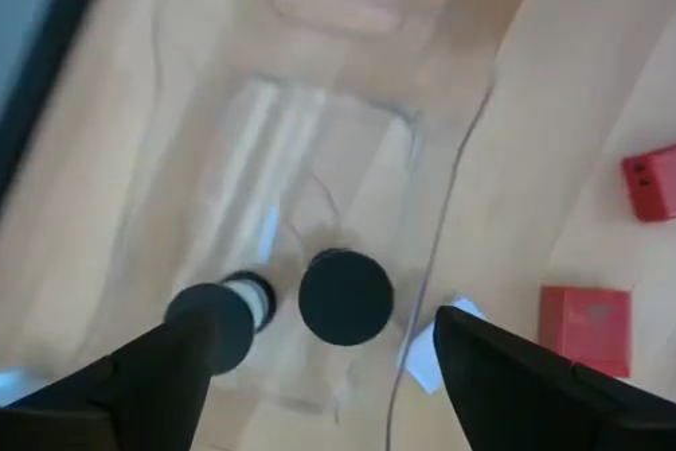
Along the approach direction, how far must the gripper still advance to reach the red plug block at pixel column 665, row 174 (mm)? No need to be exact. Leave out the unit.
172
How far must the arm move sideways so the gripper is aligned with the red plug block at pixel column 665, row 174 (mm)? No need to be exact. Leave out the unit. Count right as positive.
+228
